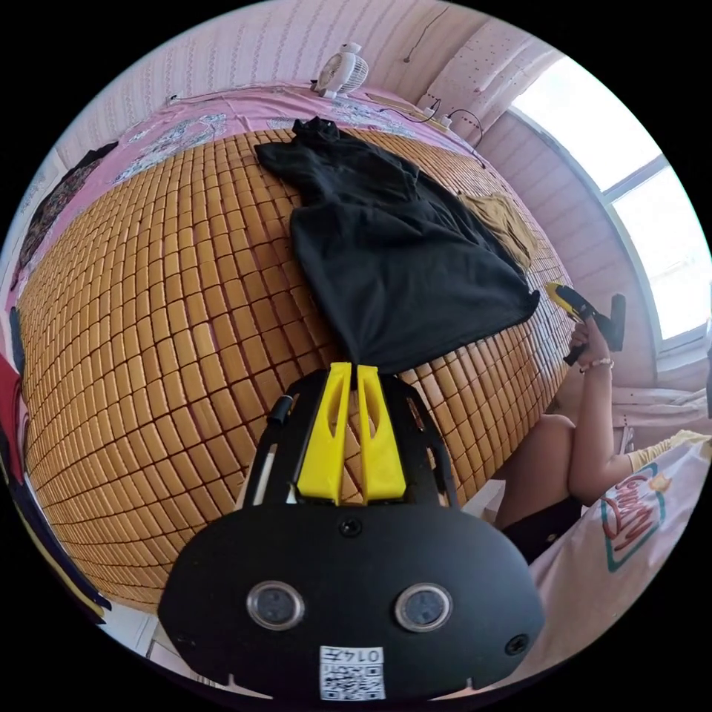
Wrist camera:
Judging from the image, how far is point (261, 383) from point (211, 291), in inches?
~5.2 inches
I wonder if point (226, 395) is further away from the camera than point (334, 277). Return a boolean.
false
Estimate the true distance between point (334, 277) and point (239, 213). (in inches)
~7.3 inches
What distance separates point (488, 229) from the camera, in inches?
~15.1 inches
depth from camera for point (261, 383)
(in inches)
~8.1 inches
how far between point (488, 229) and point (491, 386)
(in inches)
~15.2 inches
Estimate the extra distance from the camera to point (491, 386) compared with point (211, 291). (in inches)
~3.6 inches
